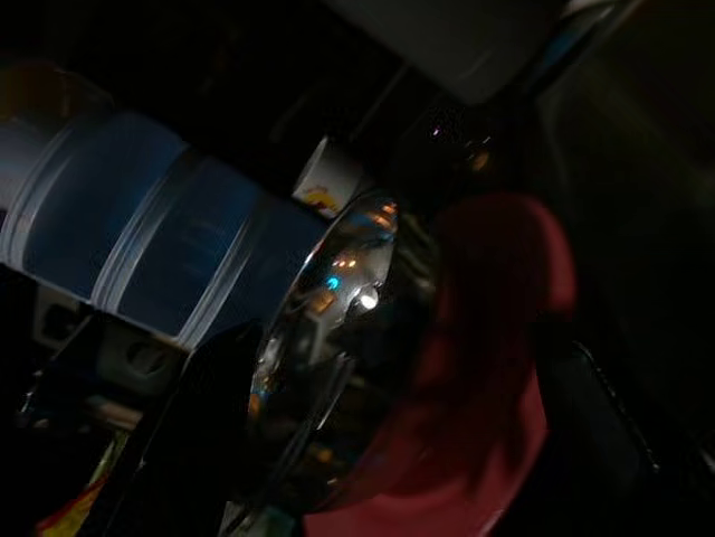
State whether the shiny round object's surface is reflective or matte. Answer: Reflective
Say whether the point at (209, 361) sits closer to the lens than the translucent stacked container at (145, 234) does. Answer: yes
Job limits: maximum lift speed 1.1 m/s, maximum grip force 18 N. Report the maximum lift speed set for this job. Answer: The maximum lift speed is 1.1 m/s.
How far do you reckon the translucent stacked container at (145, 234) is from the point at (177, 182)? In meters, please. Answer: 0.040 m
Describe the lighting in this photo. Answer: The photo is very dark, with only a few small bright highlights.
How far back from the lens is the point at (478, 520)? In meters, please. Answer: 0.139 m
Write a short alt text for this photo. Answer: A dim, cluttered scene with a shiny reflective round object, a red object and a bluish ribbed container.
